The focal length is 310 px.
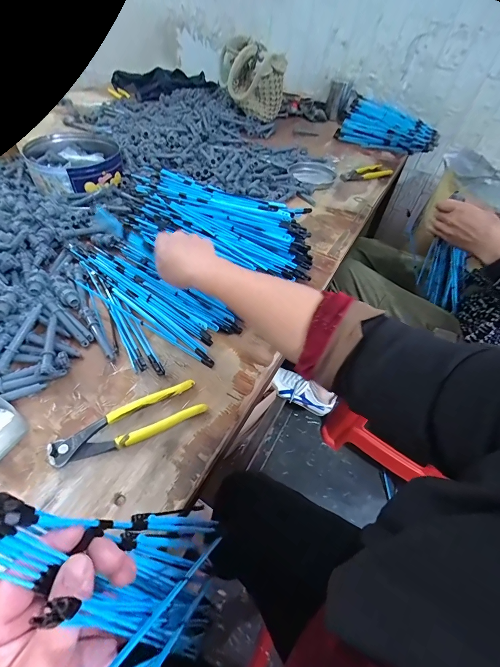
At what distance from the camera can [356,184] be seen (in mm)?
884

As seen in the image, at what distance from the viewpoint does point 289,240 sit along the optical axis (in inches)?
20.44

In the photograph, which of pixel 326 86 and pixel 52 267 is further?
pixel 326 86

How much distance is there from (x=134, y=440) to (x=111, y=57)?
216.5cm

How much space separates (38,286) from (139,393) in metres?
0.226

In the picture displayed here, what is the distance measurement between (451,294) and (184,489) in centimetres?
69.6

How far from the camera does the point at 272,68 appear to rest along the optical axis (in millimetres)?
1094

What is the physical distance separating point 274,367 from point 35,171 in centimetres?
64.4

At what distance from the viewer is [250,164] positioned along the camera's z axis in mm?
825

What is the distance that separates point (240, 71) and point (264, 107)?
0.144m

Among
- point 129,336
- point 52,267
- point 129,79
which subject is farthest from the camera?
point 129,79

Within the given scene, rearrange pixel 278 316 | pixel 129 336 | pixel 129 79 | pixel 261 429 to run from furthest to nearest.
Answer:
pixel 129 79 → pixel 261 429 → pixel 129 336 → pixel 278 316

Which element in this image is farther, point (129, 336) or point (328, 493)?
point (328, 493)

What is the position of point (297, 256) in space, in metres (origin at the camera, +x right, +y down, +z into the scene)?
(0.079, -0.130, 0.530)

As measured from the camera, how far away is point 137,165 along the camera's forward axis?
2.488ft

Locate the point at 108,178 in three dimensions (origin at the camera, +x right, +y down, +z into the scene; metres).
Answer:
(-0.311, -0.342, 0.693)

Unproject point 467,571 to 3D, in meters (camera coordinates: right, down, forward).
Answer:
(0.105, 0.115, 0.152)

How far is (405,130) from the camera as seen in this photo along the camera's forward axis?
110.1 centimetres

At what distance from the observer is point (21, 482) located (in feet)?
1.025

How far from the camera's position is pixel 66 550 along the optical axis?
18.2 cm

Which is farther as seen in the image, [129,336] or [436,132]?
[436,132]

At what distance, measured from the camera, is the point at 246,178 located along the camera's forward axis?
78.5 centimetres

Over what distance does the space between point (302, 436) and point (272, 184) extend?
34.81 inches
